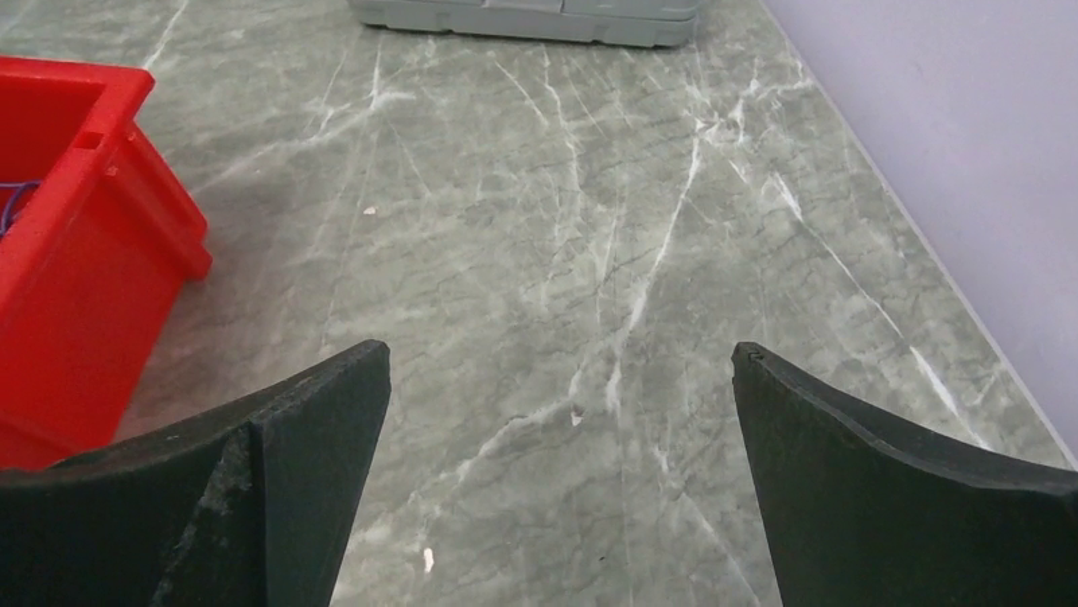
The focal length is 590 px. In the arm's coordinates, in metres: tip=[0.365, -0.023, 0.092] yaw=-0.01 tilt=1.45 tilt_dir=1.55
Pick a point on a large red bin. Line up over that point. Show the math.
Large red bin: pixel (101, 244)
Spot straight below the gripper: (547, 454)
Error right in the image ≈ -0.147 m
Error up in the image ≈ 0.047 m
Image right, in the arm's axes = (cos(yaw), sin(yaw)) = (cos(-0.01), sin(-0.01)) = (1.000, -0.010)
Image up, in the arm's axes = (-sin(yaw), cos(yaw)) = (0.010, 1.000)
Move = error right · image right + error up · image up = -0.147 · (1.000, -0.010) + 0.047 · (0.010, 1.000) = (-0.147, 0.048) m
Target = tip + move = (0.365, -0.023) + (-0.147, 0.048) = (0.218, 0.025) m
Length of the move = √((-0.147)² + 0.048²) = 0.155 m
Lined up to begin with (within 0.02 m)? 0.155 ≥ 0.02, so no
